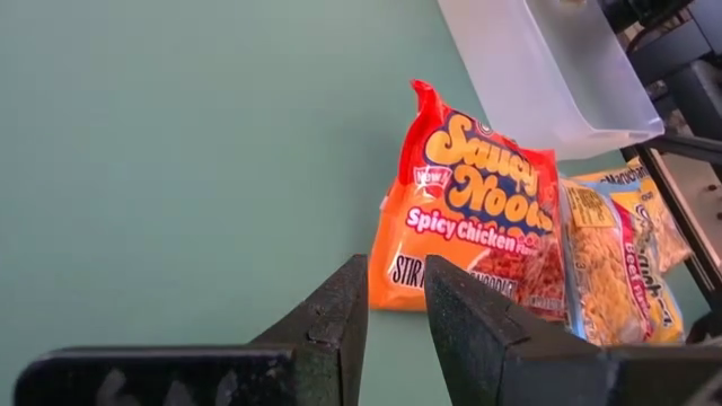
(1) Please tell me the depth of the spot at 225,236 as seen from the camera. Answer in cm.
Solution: 15.5
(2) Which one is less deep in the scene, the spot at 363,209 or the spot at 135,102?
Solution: spot at 135,102
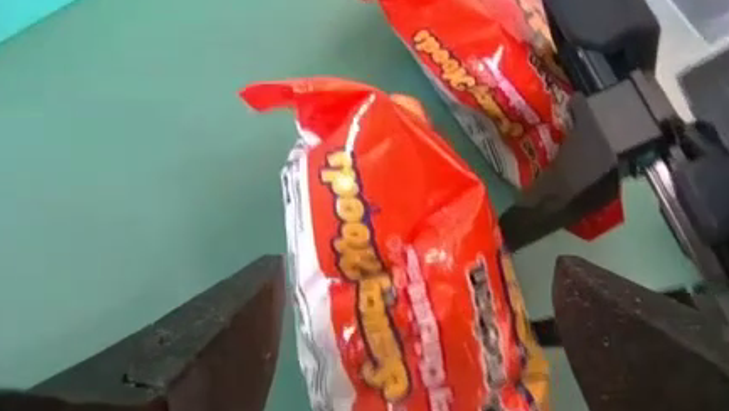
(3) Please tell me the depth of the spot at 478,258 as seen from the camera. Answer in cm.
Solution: 13.2
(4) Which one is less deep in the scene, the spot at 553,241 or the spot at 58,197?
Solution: spot at 58,197
